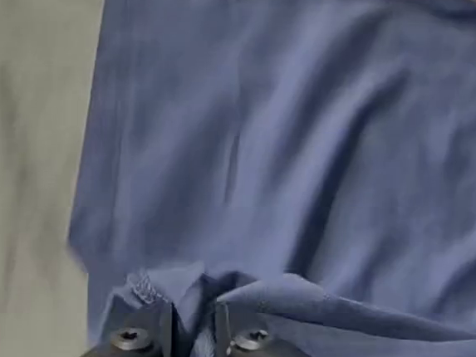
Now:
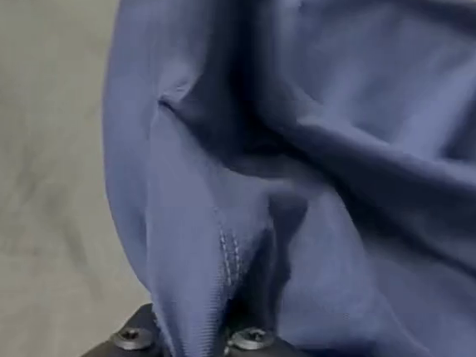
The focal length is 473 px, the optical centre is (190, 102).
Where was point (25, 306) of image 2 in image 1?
[63, 125]
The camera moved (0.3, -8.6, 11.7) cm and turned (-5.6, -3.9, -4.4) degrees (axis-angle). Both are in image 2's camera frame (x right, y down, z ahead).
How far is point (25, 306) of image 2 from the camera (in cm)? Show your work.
Same point in image 1: (63, 125)
Lens distortion: too large to triangulate
Depth by eye ≈ 14.3 cm
